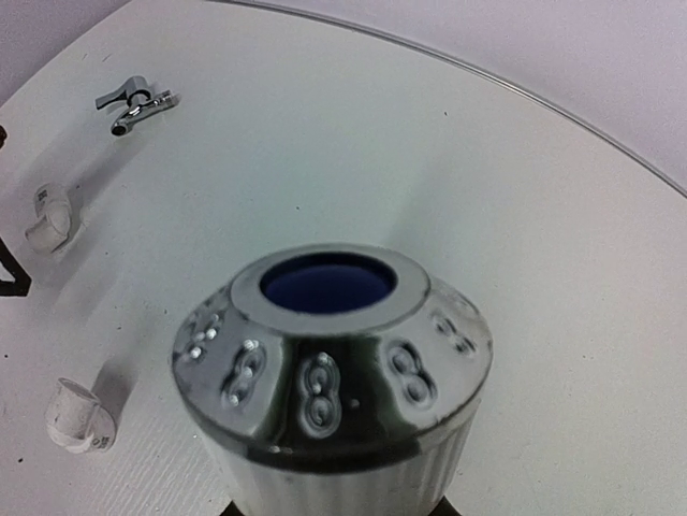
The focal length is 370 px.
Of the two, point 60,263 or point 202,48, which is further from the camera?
point 202,48

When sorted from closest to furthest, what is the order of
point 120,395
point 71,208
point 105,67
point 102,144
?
point 120,395 < point 71,208 < point 102,144 < point 105,67

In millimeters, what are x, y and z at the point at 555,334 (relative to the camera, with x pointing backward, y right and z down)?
(-262, 180, 62)

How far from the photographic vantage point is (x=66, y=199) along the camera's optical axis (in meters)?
0.288

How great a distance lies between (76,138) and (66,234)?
0.494 feet

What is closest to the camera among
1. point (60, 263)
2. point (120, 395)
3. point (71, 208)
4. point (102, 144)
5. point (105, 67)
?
point (120, 395)

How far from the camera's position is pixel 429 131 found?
1.153 ft

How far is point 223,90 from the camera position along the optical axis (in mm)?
378

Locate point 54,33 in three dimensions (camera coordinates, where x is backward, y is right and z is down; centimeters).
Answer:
(-43.6, -49.6, -39.6)

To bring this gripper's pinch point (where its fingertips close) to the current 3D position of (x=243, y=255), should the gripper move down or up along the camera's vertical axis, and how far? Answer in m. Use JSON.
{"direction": "up", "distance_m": 0.054}

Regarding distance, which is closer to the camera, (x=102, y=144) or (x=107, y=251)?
(x=107, y=251)

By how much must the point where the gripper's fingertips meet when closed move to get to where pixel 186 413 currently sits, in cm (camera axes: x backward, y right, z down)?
(-14.0, -10.9, 5.9)

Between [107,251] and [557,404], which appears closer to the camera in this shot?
[557,404]

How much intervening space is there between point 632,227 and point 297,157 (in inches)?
14.22

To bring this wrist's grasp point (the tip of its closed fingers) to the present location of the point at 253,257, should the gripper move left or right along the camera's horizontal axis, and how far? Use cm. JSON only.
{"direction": "left", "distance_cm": 6.7}

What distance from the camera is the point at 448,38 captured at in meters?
0.426

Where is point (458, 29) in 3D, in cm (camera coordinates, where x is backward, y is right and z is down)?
(-40.7, 16.3, -30.2)

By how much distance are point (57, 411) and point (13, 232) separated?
0.242 meters

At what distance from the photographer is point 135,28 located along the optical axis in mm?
464

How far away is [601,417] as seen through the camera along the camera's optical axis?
0.753 ft

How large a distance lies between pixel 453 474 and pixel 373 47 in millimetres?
463

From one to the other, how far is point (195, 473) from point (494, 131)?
0.415 meters

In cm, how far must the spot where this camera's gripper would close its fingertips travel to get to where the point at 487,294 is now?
22.0

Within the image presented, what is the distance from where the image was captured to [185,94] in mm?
377

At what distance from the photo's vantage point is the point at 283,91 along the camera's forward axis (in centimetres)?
37.6

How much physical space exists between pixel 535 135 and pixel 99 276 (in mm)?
462

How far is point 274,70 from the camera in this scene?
393 millimetres
